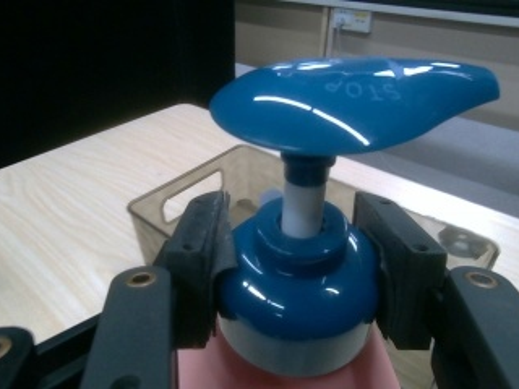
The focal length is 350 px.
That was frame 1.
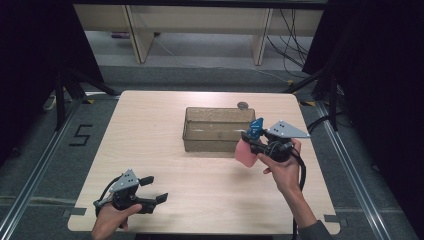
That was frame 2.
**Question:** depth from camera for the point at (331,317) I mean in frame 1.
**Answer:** 0.072 metres

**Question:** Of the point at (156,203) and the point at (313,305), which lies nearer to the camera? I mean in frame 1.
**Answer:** The point at (313,305)

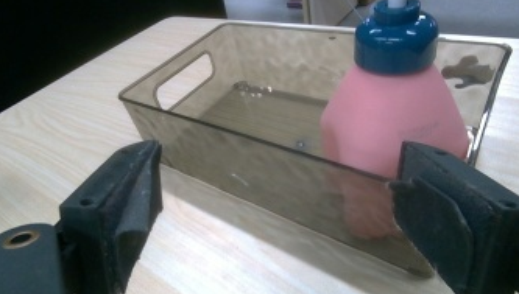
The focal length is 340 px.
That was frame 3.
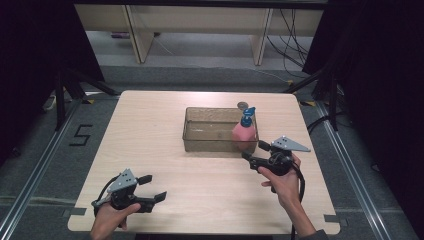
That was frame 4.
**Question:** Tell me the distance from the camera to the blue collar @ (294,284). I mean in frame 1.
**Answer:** 0.074 metres

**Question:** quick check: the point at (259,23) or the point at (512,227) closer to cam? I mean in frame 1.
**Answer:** The point at (512,227)

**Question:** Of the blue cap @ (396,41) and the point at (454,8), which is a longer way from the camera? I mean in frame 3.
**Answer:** The point at (454,8)

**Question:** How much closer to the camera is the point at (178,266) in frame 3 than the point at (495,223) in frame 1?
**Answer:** 0.174 metres

